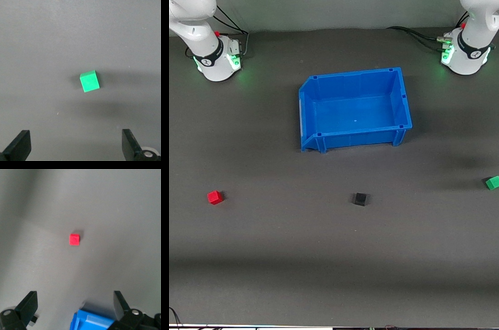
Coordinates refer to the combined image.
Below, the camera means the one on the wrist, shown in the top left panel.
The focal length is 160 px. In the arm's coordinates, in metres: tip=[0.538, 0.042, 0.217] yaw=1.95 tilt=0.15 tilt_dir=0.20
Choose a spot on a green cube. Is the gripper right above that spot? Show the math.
Green cube: pixel (89, 81)
Spot straight below the gripper: (84, 88)
Error right in the picture ≈ 0.013 m
Error up in the picture ≈ 0.015 m
Picture right, in the arm's axes = (cos(yaw), sin(yaw)) = (cos(1.95), sin(1.95)) = (-0.370, 0.929)
Picture up, in the arm's axes = (-sin(yaw), cos(yaw)) = (-0.929, -0.370)
Move = error right × picture right + error up × picture up = 0.013 × (-0.370, 0.929) + 0.015 × (-0.929, -0.370) = (-0.019, 0.007) m
Goal = tip + move = (0.538, 0.042) + (-0.019, 0.007) = (0.519, 0.049) m
Distance to move = √((-0.019)² + 0.007²) = 0.02025 m
Lined up (within 0.02 m)? 0.02025 ≥ 0.02, so no
